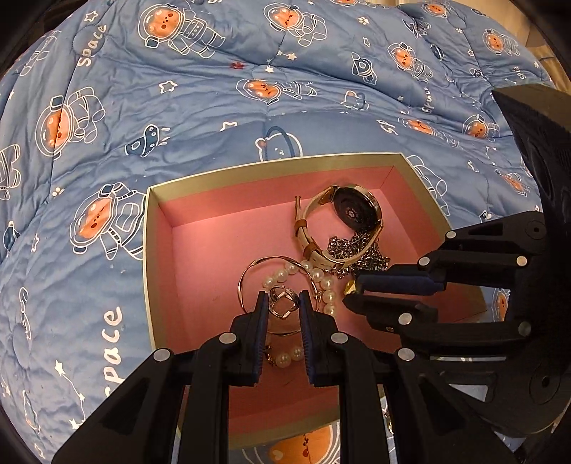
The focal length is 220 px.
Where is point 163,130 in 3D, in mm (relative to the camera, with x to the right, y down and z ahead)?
(-145, -132, 210)

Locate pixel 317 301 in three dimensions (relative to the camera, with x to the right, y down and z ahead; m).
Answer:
(0.022, 0.041, 0.142)

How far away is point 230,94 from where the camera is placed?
0.24 meters

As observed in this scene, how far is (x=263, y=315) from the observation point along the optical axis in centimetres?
9.7

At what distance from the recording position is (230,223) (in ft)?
0.54

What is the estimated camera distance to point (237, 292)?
0.14 metres

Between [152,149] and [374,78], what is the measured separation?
367 millimetres

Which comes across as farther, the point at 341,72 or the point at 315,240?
the point at 341,72

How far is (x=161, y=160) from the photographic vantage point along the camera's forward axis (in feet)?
0.61

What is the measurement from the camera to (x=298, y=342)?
0.421 ft

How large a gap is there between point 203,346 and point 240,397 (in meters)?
0.07

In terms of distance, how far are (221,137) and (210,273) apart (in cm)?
14.4

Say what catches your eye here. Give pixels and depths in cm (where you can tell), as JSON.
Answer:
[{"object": "cream-strapped watch", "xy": [353, 211], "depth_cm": 15.6}, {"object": "silver ring", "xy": [281, 303]}, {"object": "pearl bracelet", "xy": [321, 281]}, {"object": "silver chain", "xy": [357, 250]}, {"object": "box floor", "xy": [207, 257], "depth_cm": 14.9}, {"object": "thin bangle", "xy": [246, 281]}]

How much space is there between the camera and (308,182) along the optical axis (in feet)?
0.54

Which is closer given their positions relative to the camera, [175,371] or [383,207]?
[175,371]

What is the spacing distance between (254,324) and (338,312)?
73 millimetres

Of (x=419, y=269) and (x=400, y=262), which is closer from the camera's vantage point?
(x=419, y=269)

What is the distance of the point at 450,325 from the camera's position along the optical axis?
0.07 meters
